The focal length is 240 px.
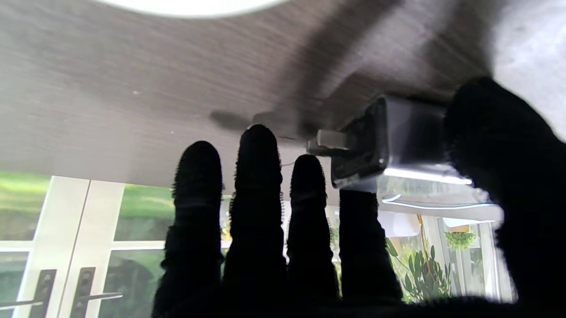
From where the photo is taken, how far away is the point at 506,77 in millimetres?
70

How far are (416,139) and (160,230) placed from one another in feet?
1.289

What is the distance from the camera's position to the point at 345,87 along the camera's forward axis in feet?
0.256

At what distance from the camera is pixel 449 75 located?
7.0cm

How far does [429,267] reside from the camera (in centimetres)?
72.4

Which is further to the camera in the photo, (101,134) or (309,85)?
(101,134)

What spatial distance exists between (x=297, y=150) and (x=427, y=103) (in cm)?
7.5

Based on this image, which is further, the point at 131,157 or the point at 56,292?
the point at 56,292

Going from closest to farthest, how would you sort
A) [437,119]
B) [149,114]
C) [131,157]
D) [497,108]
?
[497,108] → [437,119] → [149,114] → [131,157]

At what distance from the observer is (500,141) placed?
56 millimetres

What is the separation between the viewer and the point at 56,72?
0.251 ft

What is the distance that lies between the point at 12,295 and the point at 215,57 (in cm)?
41.5

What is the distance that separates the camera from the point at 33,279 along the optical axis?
0.286 meters

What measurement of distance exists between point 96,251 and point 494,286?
118.8 centimetres

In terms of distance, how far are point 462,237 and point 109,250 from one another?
1.024 metres

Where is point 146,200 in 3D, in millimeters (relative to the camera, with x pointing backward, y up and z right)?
(-362, -66, -215)

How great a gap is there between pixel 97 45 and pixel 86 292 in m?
0.388

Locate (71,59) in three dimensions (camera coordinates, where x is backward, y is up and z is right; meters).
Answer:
(-0.070, 0.029, -0.064)

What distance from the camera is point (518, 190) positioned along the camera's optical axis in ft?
0.167

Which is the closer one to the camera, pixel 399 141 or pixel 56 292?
pixel 399 141

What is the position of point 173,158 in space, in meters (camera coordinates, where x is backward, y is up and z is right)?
(-0.175, -0.001, -0.084)

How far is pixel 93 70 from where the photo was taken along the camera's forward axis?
7.5 cm

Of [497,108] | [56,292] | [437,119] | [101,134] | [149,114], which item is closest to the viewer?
[497,108]
